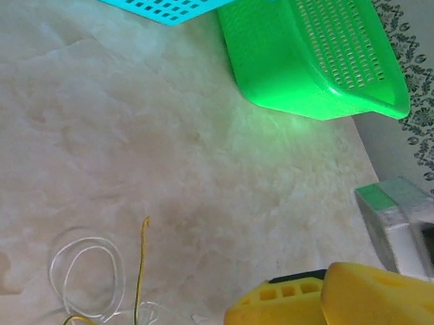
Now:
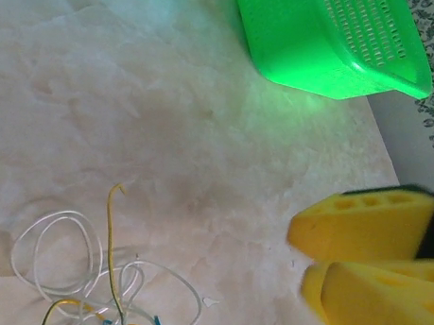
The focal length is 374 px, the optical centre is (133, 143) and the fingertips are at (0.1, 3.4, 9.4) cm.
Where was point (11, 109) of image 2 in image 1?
[8, 137]
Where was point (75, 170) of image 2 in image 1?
[67, 194]
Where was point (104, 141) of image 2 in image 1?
[95, 165]
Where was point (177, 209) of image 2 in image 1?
[165, 229]
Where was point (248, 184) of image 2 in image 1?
[235, 204]
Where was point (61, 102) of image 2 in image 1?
[55, 130]
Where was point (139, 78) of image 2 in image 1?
[128, 106]
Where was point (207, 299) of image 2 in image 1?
[196, 315]
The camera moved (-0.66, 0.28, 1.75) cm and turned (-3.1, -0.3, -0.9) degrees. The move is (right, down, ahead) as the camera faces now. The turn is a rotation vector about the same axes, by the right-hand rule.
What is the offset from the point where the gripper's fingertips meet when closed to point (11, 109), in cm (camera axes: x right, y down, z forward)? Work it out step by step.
Match in image 1: (8, 137)
Lens distortion: small
Corrected for the turn = (8, 137) rotated by (3.1, 0.3, 0.9) degrees = (10, 115)
Parallax in y = 115 − 109 = 6 px, too small to triangulate
Depth ≈ 22.0 cm
Right of the camera = (x − centre x) × depth ÷ focal length = (11 − 133) × 22.0 ÷ 374 = -7.2 cm
Down from the camera = (y − centre y) × depth ÷ focal length = (109 − 143) × 22.0 ÷ 374 = -2.0 cm
From the fingertips = (right, down, depth) − fingertips = (-7.2, -2.0, 22.0) − (0.1, 3.4, 9.4) = (-7.3, -5.4, 12.6) cm
Between the fingers? no
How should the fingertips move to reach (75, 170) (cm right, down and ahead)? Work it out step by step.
Match in image 1: (67, 194)
Lens distortion: small
Corrected for the turn = (67, 194) rotated by (3.1, 0.3, 0.9) degrees = (69, 172)
Parallax in x = 69 − 75 = -6 px, too small to triangulate
Depth ≈ 23.2 cm
Right of the camera = (x − centre x) × depth ÷ focal length = (75 − 133) × 23.2 ÷ 374 = -3.6 cm
Down from the camera = (y − centre y) × depth ÷ focal length = (170 − 143) × 23.2 ÷ 374 = 1.7 cm
From the fingertips = (right, down, depth) − fingertips = (-3.6, 1.7, 23.2) − (0.1, 3.4, 9.4) = (-3.7, -1.7, 13.8) cm
Between the fingers? no
